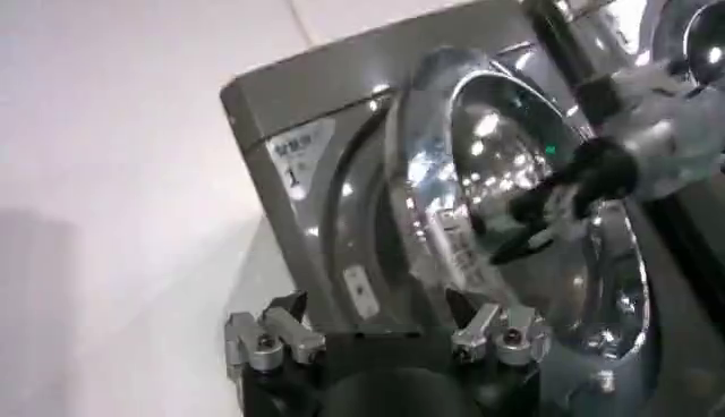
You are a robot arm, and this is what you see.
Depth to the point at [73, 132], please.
~1.46m

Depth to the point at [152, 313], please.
~1.33m

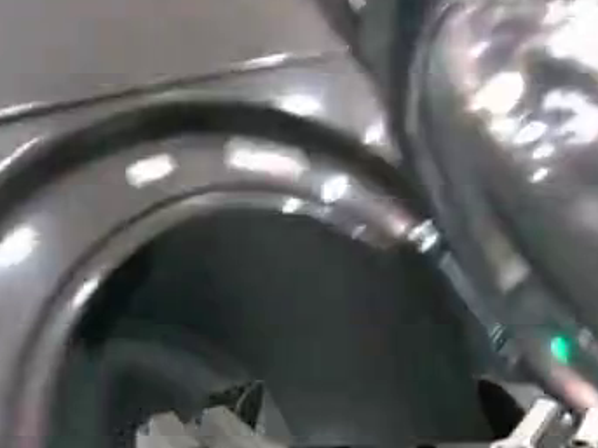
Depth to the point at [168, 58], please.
~0.56m

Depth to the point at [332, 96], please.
~0.67m

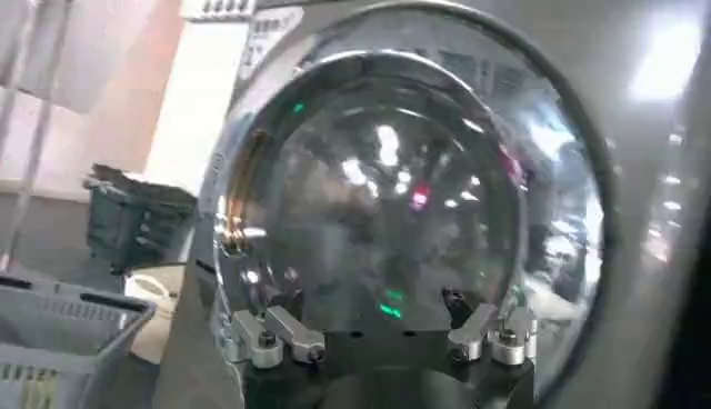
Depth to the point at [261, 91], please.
~0.51m

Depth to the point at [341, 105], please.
~0.50m

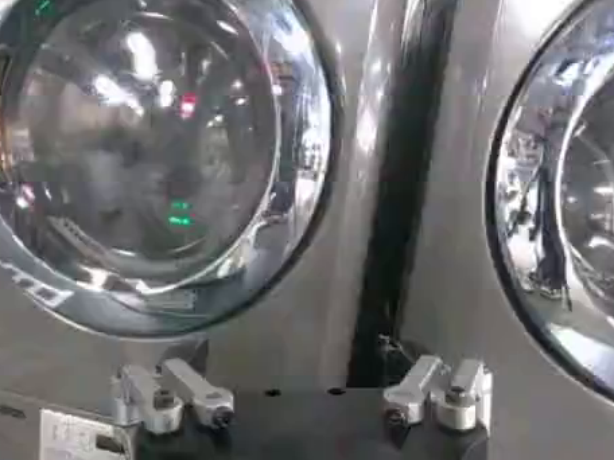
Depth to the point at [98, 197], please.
~0.64m

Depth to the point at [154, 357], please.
~0.65m

